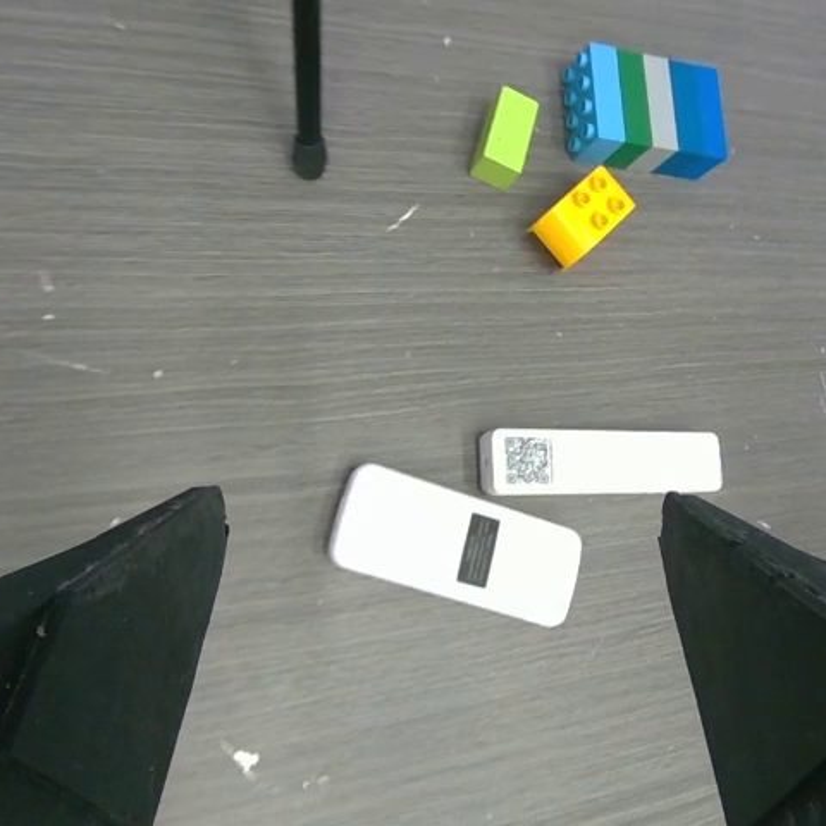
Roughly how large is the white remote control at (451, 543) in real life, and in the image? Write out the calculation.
Physical size: about 13.3 cm
Opposite edges: (339, 511), (574, 578)
Size in pixels = sqrt((574 - 339)^2 + (578 - 511)^2) = 244 px
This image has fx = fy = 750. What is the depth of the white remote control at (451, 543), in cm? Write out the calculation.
Distance from the camera = focal length * physical size / size in pixels = 750 * 13.3 / 244 = 40.9 cm
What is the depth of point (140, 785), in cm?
11.0
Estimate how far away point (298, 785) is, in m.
0.35
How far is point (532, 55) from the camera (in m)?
0.48
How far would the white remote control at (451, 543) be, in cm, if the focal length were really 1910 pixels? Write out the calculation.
Distance from the camera = focal length * physical size / size in pixels = 1910 * 13.3 / 244 = 104.1 cm
